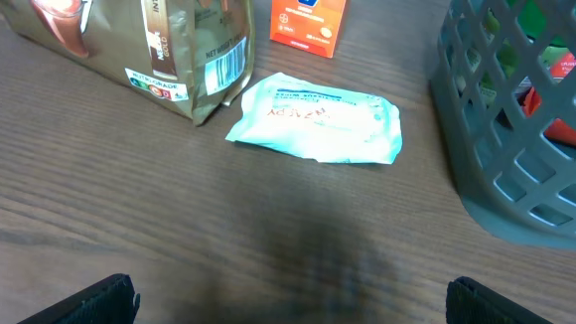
tcp to the orange box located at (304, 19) along the approach axis, how far
Options: 267mm | 390mm
267mm
tcp to the light blue packet along the approach axis, how far
Options: 158mm | 327mm
158mm
To center the orange box on the gripper's axis, what sideways and vertical motion is required?
Options: right by 13mm, down by 75mm | right by 13mm, up by 75mm
right by 13mm, up by 75mm
My fingers vs the light blue packet: how far apart, left to right?
Options: left by 28mm | right by 28mm
right by 28mm
